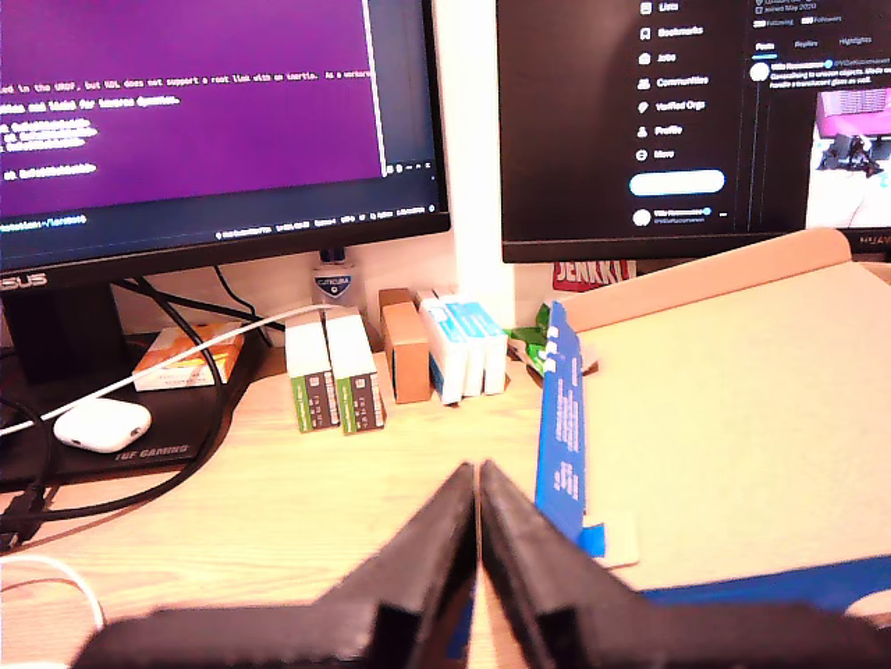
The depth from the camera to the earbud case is 0.45 m.
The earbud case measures 0.06 m across.
